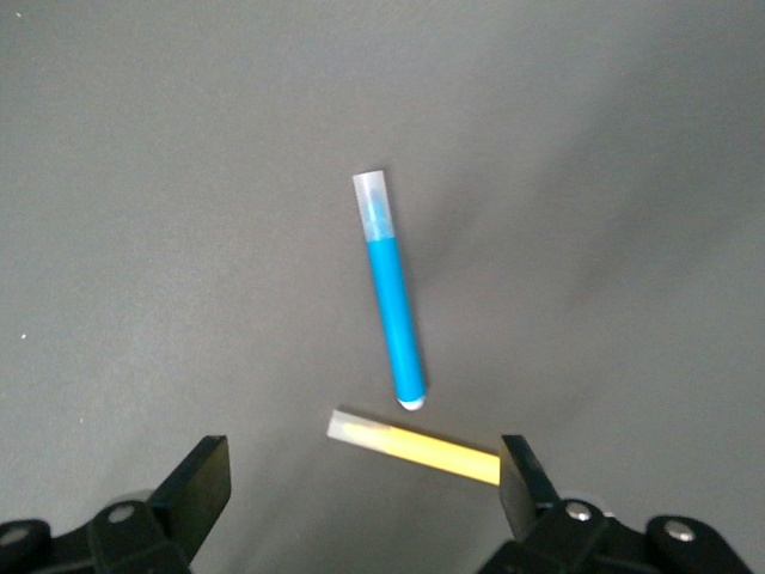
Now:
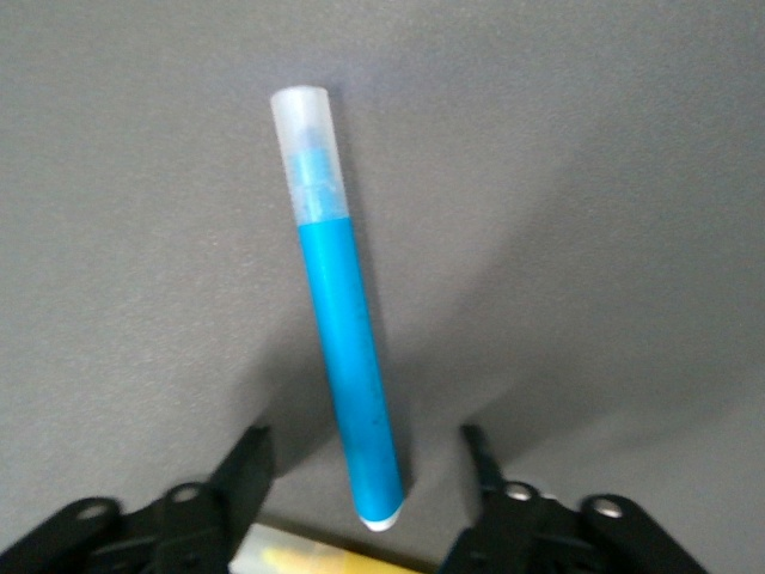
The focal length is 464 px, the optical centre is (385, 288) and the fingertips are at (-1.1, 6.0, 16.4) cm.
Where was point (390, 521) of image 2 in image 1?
[418, 404]
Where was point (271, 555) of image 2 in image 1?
[349, 428]
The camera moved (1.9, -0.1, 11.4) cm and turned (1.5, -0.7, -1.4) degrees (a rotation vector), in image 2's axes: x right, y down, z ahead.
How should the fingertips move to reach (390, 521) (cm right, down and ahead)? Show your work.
Same point in image 1: (418, 404)
Lens distortion: small
Corrected for the turn = (418, 404) rotated by (-1.5, 0.7, 1.4) degrees = (421, 418)
Disparity in y = 418 - 521 = -103 px
Pixels from centre = 418 - 288 = 130 px
Depth = (focal length * move down - pixels from centre * move ahead) / disparity = (464 * (-0.1) - 130 * 11.4) / (-103) = (-46.4 - 1482) / (-103) = -1528.4 / (-103) = 14.8 cm
Right of the camera = (x - centre x) * depth / focal length = (390 - 385) * 14.8 / 464 = 0.2 cm
Down from the camera = (y - centre y) * depth / focal length = (521 - 288) * 14.8 / 464 = 7.4 cm
From the fingertips = (right, down, depth) - fingertips = (0.2, 7.4, 14.8) - (-1.1, 6.0, 16.4) = (1.3, 1.4, -1.6) cm
If I closed now, would that point be between the fingertips? maybe
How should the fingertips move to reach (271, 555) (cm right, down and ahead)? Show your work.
Same point in image 1: (349, 428)
Lens distortion: small
Corrected for the turn = (349, 428) rotated by (-1.5, 0.7, 1.4) degrees = (351, 440)
Disparity in y = 440 - 555 = -115 px
Pixels from centre = 440 - 288 = 152 px
Depth = (focal length * move down - pixels from centre * move ahead) / disparity = (464 * (-0.1) - 152 * 11.4) / (-115) = (-46.4 - 1732.8) / (-115) = -1779.2 / (-115) = 15.5 cm
Right of the camera = (x - centre x) * depth / focal length = (271 - 385) * 15.5 / 464 = -3.8 cm
Down from the camera = (y - centre y) * depth / focal length = (555 - 288) * 15.5 / 464 = 8.9 cm
From the fingertips = (right, down, depth) - fingertips = (-3.8, 8.9, 15.5) - (-1.1, 6.0, 16.4) = (-2.7, 2.9, -0.9) cm
If I closed now, would that point be between the fingertips? no
